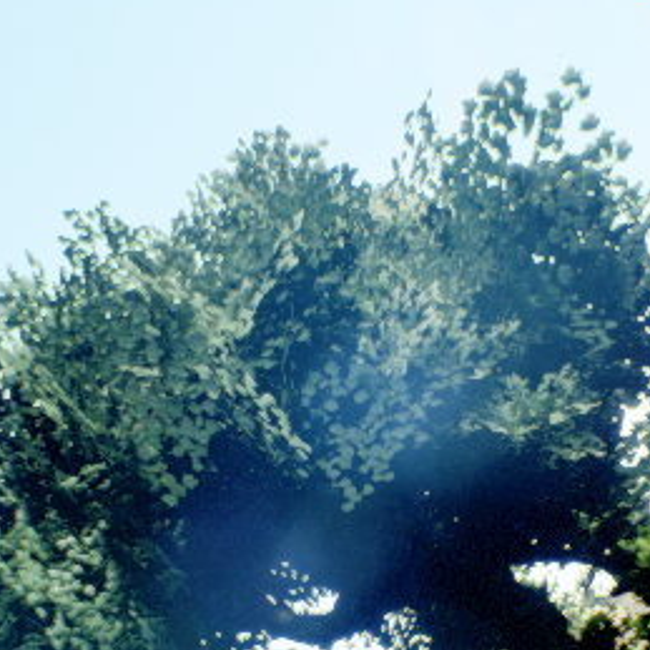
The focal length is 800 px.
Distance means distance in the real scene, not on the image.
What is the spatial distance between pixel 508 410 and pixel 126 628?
34.4ft

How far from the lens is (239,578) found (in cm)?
2188

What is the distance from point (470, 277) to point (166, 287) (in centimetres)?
670

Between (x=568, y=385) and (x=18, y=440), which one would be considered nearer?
(x=568, y=385)

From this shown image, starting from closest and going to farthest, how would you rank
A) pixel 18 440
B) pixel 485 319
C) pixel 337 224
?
1. pixel 337 224
2. pixel 485 319
3. pixel 18 440

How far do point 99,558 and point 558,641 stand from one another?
13554mm

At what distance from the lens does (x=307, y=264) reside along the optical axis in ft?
56.7

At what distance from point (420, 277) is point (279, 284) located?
3308mm

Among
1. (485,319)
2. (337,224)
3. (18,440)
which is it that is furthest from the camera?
(18,440)

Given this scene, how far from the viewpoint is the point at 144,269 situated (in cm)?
3121

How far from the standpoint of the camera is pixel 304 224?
56.3 ft

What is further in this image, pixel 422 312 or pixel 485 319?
pixel 485 319

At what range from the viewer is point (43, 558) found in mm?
20092

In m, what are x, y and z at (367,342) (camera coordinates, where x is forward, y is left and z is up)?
(16.46, -0.87, -0.43)

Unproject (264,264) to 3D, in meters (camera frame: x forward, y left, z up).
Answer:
(16.87, 1.20, 1.10)

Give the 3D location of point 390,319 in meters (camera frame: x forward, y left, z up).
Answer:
(17.45, -1.40, 0.02)

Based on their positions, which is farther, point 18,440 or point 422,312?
point 18,440

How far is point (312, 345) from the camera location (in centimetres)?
1825

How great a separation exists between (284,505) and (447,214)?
10353 mm

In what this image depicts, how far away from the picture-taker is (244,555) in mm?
22018

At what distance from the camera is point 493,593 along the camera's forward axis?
20128mm

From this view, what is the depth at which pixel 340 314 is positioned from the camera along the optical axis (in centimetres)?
1751

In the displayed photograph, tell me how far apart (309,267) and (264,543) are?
861 cm
